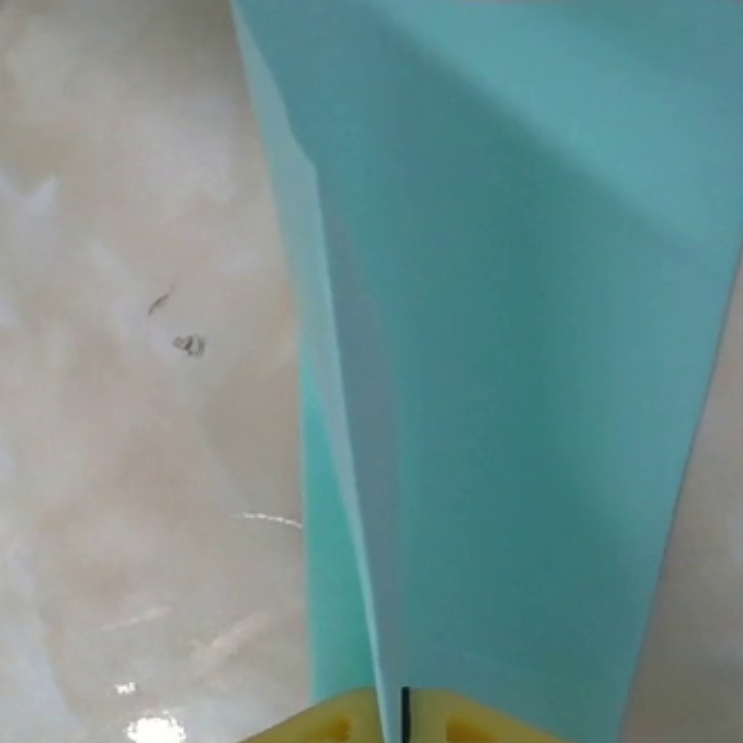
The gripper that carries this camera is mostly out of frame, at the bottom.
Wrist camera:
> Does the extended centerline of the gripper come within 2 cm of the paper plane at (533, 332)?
nope
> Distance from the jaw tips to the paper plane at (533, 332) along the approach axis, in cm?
The along-axis distance from the fingertips to the paper plane at (533, 332) works out to 4.2 cm.
